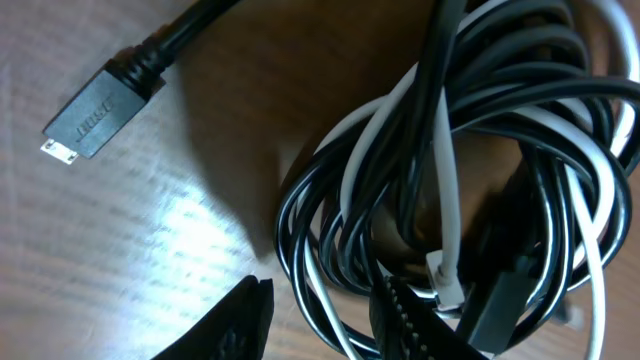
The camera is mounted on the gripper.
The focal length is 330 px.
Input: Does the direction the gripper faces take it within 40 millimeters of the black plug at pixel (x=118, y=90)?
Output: No
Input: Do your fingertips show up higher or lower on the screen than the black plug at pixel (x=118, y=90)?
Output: Lower
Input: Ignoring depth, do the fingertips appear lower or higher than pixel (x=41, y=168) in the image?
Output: Lower
